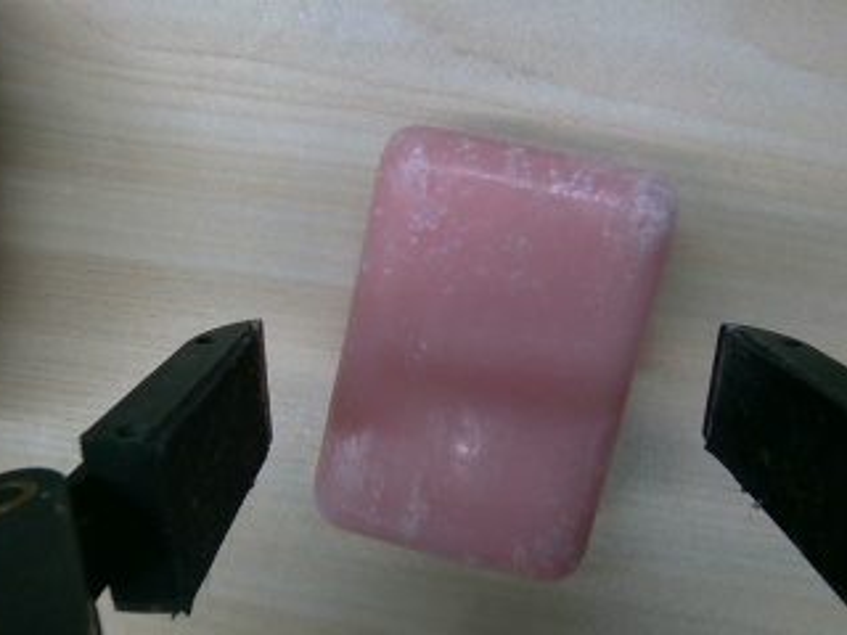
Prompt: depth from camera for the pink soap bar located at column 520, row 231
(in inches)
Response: It's 3.1 inches away.

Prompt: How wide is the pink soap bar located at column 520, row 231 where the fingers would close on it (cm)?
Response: Just about 4.0 centimetres.

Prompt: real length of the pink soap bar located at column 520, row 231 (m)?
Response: 0.060 metres.

